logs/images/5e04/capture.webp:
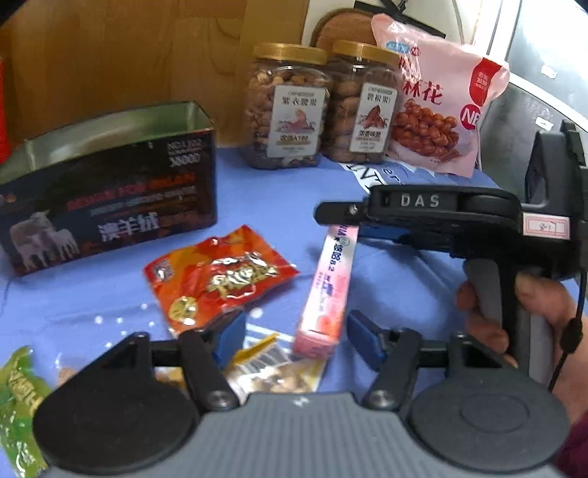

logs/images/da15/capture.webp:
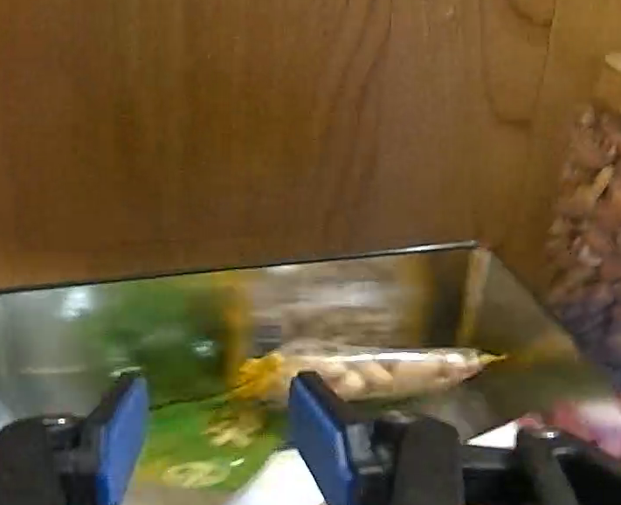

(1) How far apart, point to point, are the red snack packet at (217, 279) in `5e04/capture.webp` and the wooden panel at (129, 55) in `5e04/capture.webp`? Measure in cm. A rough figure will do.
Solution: ~31 cm.
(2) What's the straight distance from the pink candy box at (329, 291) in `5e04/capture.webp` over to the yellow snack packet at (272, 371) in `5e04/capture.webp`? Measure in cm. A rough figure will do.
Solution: ~6 cm.
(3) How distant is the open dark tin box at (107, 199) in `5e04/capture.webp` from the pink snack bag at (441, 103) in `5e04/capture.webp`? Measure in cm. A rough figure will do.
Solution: ~43 cm.
